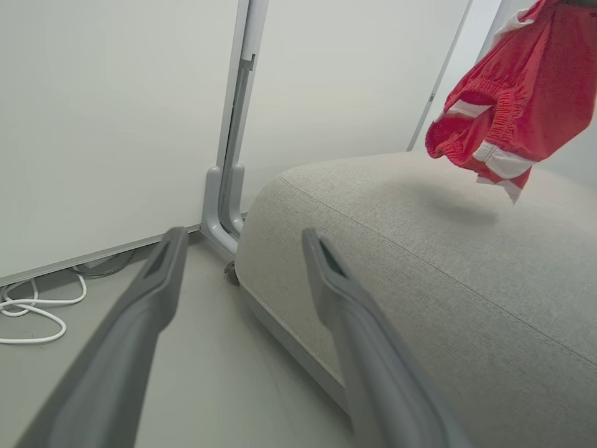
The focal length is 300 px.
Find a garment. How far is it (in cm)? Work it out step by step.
Pixel: (518, 107)
Edges: (487, 53), (584, 128)
Span in pixels = √((584 - 487)² + (128 - 53)²) = 123 px
Physical span ≈ 13.2 cm
Distance from the camera = focal length × physical span / span in pixels = 300 × 13.2 / 123 = 32.2 cm
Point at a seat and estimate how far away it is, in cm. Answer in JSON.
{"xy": [507, 285], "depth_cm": 30.5}
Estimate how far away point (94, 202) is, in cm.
58.7
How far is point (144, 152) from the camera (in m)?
0.606
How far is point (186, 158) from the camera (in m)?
0.683
